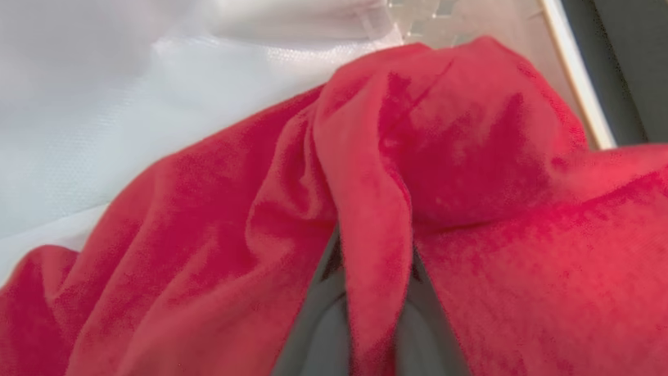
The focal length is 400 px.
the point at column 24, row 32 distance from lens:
4.3 inches.
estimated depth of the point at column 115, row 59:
5.1 inches.
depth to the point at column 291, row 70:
6.1 inches.
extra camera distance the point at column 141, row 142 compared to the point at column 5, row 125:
0.9 inches.
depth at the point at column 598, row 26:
10.5 inches.
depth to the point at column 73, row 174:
5.2 inches.
